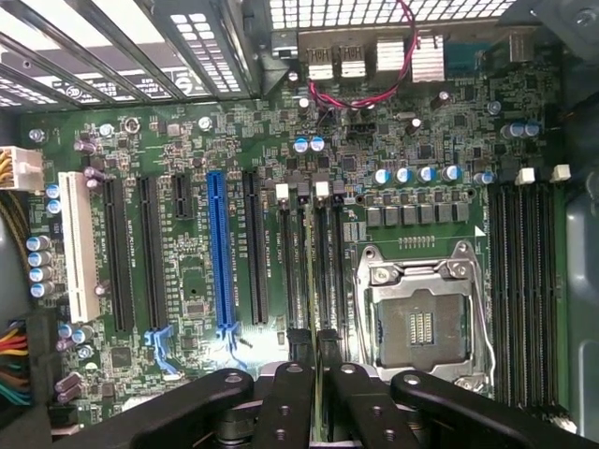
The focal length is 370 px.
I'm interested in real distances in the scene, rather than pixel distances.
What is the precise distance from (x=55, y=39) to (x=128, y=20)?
3.4 cm

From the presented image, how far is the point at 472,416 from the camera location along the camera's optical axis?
83 millimetres

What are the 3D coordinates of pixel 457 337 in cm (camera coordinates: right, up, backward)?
(9.6, -6.5, -22.1)

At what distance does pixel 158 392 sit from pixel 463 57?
0.269 metres

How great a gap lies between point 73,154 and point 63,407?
15.4 centimetres

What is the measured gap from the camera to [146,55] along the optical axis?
6.05 inches

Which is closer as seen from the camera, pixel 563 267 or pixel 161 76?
pixel 161 76

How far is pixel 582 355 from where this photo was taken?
0.216m

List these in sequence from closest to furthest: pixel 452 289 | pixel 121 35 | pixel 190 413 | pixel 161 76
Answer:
pixel 190 413 → pixel 121 35 → pixel 161 76 → pixel 452 289

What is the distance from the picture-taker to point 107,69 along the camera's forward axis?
0.166m

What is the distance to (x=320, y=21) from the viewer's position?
174 mm

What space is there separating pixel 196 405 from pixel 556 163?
23.7cm

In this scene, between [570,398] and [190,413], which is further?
[570,398]

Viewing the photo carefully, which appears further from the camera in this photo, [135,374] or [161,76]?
[135,374]

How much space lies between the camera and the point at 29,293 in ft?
0.718

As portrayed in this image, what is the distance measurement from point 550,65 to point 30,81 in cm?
28.3

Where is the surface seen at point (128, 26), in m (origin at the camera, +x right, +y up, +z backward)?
(-0.061, 0.072, -0.130)

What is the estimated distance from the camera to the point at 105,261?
8.66 inches

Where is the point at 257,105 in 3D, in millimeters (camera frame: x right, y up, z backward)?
(-24, 73, -217)

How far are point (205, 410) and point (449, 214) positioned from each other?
177mm

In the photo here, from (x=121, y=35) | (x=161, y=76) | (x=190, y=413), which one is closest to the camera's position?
(x=190, y=413)

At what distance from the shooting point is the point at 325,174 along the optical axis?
21.4 centimetres

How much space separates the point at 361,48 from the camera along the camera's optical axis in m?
0.197
